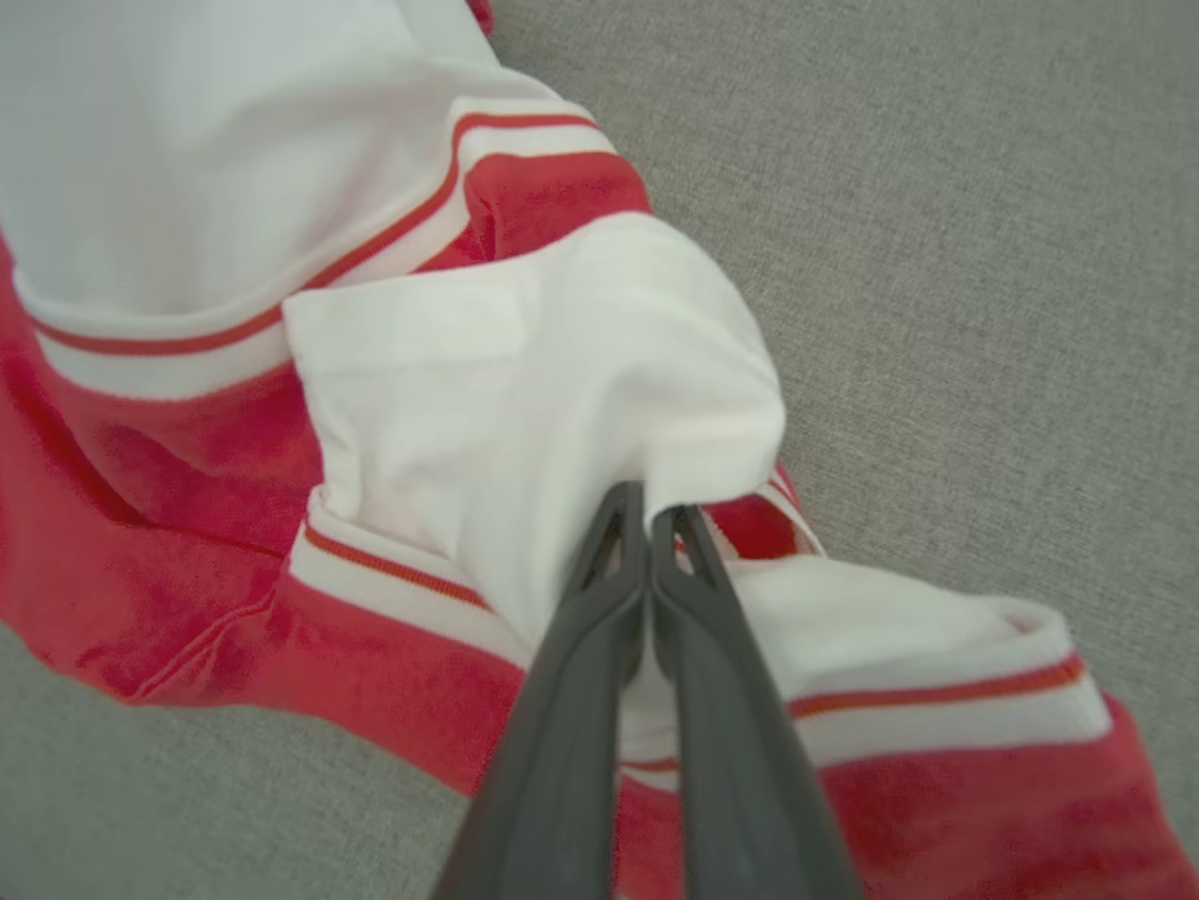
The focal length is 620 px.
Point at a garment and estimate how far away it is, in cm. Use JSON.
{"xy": [276, 320], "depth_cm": 12.9}
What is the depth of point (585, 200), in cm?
13.9
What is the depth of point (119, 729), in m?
0.160
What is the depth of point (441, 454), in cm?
12.4
